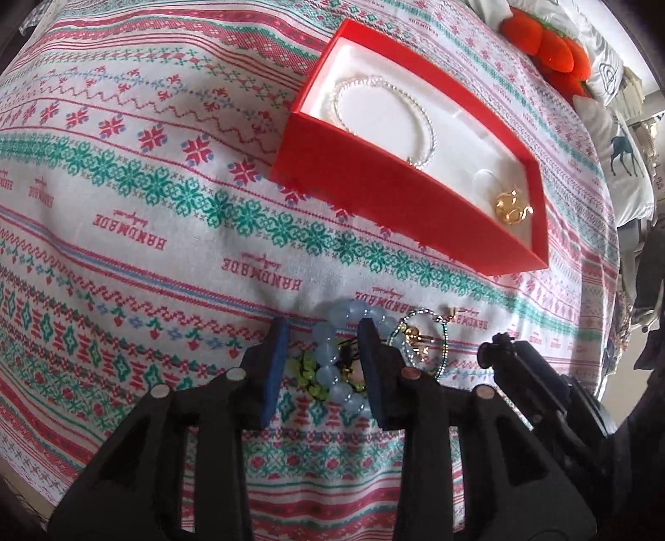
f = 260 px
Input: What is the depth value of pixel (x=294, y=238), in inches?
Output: About 4.9 inches
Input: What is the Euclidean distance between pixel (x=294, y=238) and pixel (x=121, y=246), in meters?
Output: About 0.086 meters
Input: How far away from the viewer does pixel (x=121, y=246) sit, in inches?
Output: About 3.6 inches
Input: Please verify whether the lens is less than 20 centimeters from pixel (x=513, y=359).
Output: Yes
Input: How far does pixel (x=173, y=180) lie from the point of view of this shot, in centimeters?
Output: About 10.4 centimeters
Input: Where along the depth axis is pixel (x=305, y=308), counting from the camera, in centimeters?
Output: About 12.4 centimeters
